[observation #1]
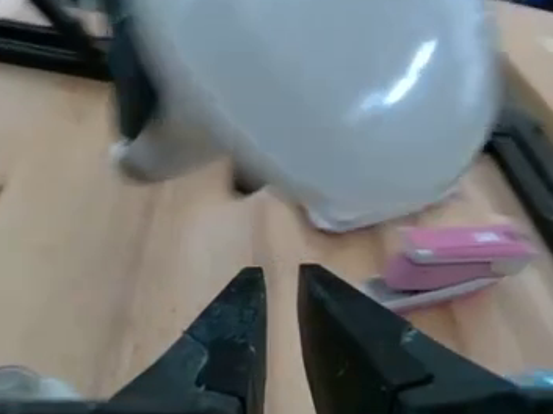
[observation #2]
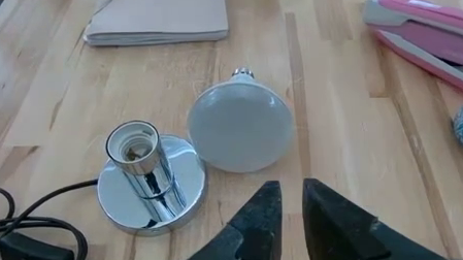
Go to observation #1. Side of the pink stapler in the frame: right.
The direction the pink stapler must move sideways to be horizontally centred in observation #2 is left.
